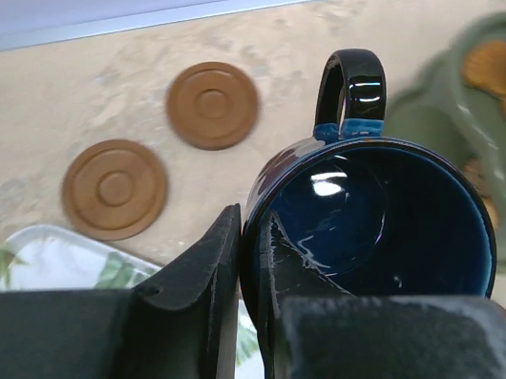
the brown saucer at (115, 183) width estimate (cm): 10.8
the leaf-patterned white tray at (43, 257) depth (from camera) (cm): 37.3
